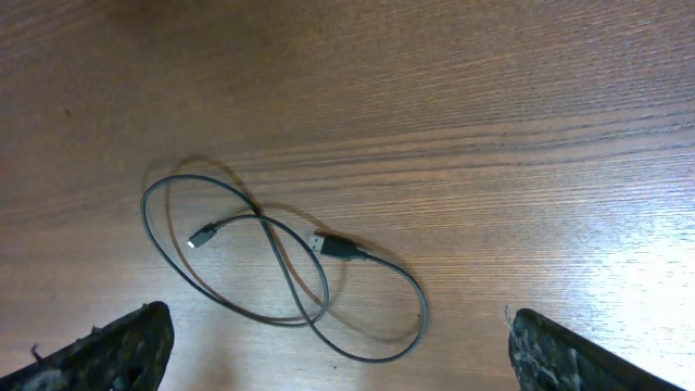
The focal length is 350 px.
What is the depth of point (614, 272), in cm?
23.1
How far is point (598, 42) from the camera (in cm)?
19.0
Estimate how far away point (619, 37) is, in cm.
18.7
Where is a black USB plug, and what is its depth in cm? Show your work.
Position in the image: (331, 246)
Edge pixels: (310, 240), (365, 255)
Apparent span = √((365 − 310)² + (255 − 240)²) = 57 px
Actual span ≈ 4.7 cm
Depth = focal length × actual span ÷ apparent span = 350 × 4.7 ÷ 57 = 28.9 cm
